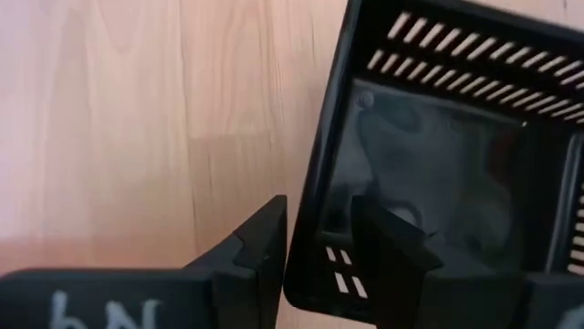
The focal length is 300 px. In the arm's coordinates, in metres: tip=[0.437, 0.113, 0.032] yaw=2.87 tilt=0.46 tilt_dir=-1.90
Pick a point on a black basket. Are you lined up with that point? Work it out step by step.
Black basket: pixel (449, 141)
Spot straight below the gripper: (320, 215)
Error right in the picture ≈ 0.071 m
Error up in the picture ≈ 0.035 m
Picture right, in the arm's axes = (cos(yaw), sin(yaw)) = (cos(2.87), sin(2.87)) = (-0.963, 0.268)
Picture up, in the arm's axes = (-sin(yaw), cos(yaw)) = (-0.268, -0.963)
Move = error right * picture right + error up * picture up = 0.071 * (-0.963, 0.268) + 0.035 * (-0.268, -0.963) = (-0.078, -0.015) m
Goal = tip + move = (0.437, 0.113) + (-0.078, -0.015) = (0.359, 0.098) m
Distance to move = sqrt((-0.078)^2 + (-0.015)^2) = 0.079 m
Lined up (within 0.02 m)? 0.079 >= 0.02, so no
